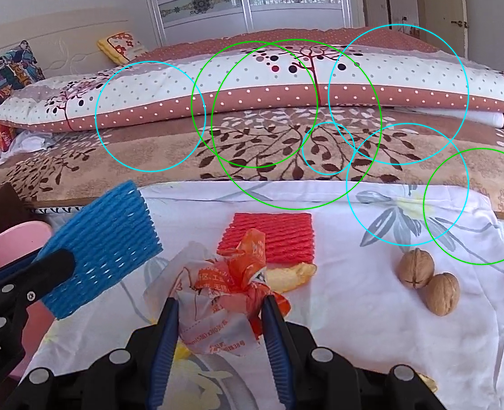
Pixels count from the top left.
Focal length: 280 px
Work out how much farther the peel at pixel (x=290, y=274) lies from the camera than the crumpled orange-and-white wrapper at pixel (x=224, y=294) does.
Roughly 0.12 m
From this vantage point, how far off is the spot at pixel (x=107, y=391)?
Roughly 0.05 m
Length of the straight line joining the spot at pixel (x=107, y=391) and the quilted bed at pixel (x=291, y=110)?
Roughly 0.56 m
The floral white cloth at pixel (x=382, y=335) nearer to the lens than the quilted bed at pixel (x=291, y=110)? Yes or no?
Yes
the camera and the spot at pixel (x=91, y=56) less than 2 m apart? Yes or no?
Yes
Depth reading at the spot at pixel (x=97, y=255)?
Roughly 0.15 m
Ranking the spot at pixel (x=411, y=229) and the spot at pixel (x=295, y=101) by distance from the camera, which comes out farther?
The spot at pixel (x=295, y=101)
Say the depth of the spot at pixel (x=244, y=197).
Roughly 0.34 m
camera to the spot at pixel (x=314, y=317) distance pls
Roughly 0.21 m
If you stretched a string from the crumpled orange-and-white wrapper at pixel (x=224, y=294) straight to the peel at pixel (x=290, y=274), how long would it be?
Roughly 0.13 m
